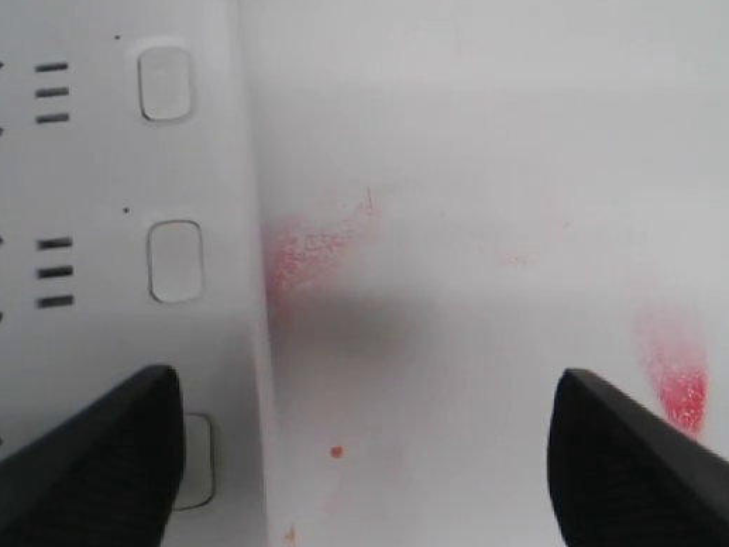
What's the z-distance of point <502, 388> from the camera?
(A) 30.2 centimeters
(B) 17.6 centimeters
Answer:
B
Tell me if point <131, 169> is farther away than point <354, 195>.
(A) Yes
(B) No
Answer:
B
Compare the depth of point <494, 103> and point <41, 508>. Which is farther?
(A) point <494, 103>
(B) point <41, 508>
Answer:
A
